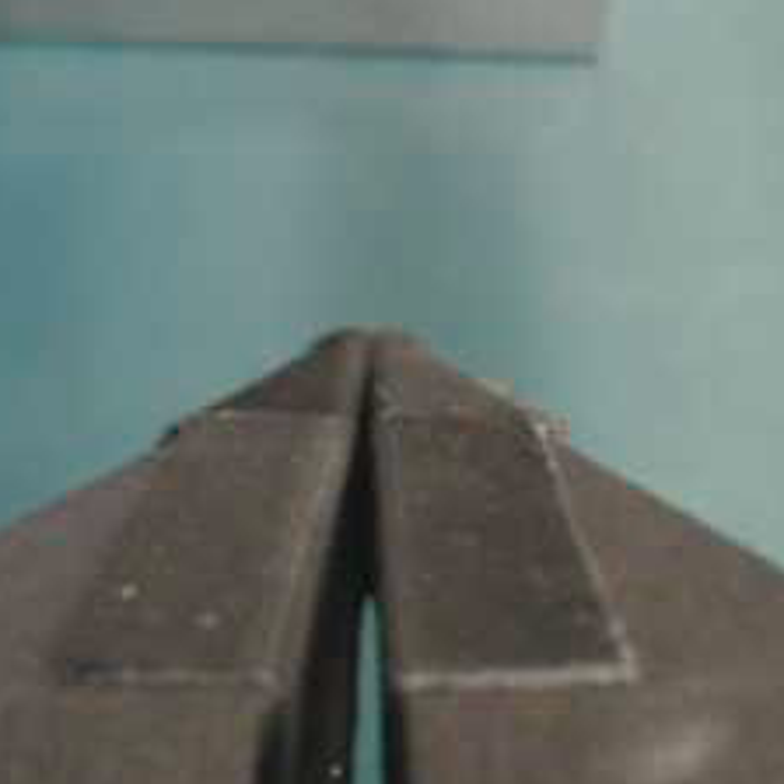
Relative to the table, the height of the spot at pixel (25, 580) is 7.2 in.
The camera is 9.9 in above the table.
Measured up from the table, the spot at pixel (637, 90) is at 0.0 in.
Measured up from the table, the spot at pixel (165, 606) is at 7.3 in.
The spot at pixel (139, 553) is 7.1 in above the table.
